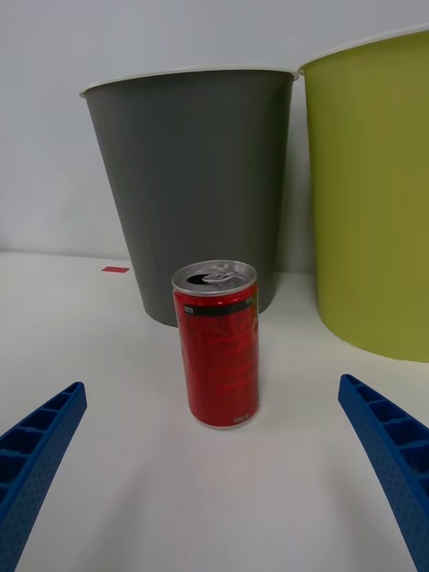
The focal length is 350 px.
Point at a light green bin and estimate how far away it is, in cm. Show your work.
Position in the image: (371, 197)
Edges: (364, 43), (364, 349)
Size in the image = 349 - 43 = 306 px
Actual size ≈ 23.0 cm
Distance = focal length * actual size / size in the image = 350 * 23.0 / 306 = 26.3 cm
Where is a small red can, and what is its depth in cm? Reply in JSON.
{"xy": [218, 354], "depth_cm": 20.9}
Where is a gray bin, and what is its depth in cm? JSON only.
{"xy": [193, 188], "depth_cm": 29.2}
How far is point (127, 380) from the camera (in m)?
0.298
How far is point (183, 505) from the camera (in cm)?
19.3
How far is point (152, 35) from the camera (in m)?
0.412
